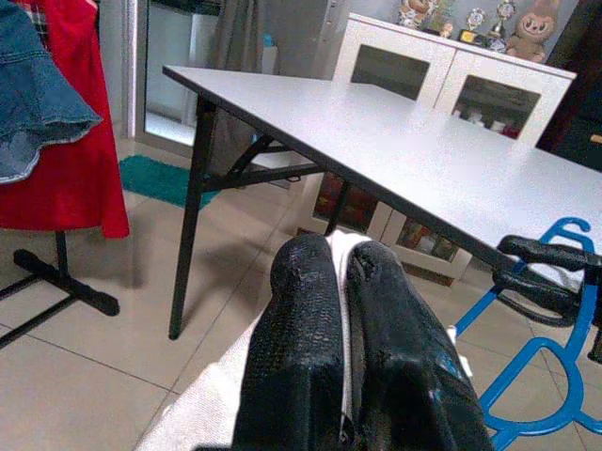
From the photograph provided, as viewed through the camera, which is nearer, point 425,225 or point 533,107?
point 425,225

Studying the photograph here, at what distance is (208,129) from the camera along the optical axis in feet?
2.419

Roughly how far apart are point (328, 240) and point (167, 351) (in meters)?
0.978

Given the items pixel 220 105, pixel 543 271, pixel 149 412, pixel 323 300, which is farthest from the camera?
pixel 149 412

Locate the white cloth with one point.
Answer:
[340, 282]

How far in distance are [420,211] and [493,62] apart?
931 millimetres

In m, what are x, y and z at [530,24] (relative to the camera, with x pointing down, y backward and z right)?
(-0.703, -1.315, 0.777)

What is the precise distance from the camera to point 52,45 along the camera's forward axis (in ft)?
2.245

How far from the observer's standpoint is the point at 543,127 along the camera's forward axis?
1.150m

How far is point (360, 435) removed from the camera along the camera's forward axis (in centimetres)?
6.6

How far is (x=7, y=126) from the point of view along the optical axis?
65.8 centimetres

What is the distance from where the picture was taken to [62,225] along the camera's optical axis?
0.873m

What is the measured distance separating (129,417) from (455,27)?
1.561 m

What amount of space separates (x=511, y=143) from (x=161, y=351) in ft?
3.189

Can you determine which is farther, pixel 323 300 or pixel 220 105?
pixel 220 105

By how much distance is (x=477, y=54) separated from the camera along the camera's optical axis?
1.121 meters

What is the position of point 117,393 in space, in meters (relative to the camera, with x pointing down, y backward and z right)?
(0.368, -0.847, -0.420)

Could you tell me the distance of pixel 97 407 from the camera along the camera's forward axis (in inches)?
32.03
